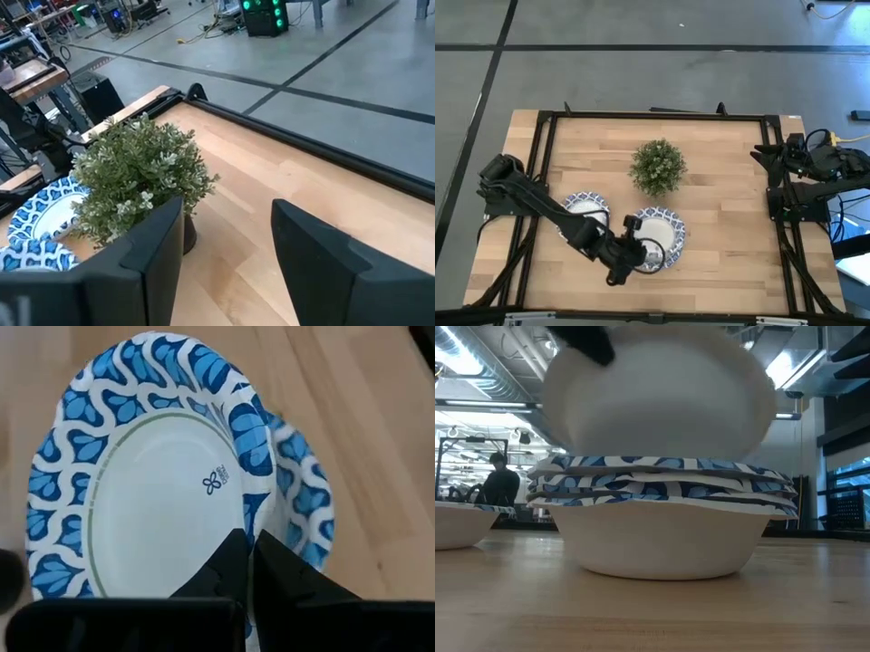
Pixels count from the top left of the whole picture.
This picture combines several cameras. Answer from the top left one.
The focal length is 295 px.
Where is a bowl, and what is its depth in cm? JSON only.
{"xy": [51, 213], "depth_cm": 64.3}
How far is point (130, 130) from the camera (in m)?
0.372
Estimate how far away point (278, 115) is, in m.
2.058
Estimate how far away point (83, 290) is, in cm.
3.4
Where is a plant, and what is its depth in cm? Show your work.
Pixel: (142, 176)
Endpoints: (75, 178), (214, 187)
Size in pixels = √((214 − 75)² + (187 − 178)²) = 139 px
Real size ≈ 16.7 cm
Distance = focal length × real size ÷ size in pixels = 295 × 16.7 ÷ 139 = 35.4 cm
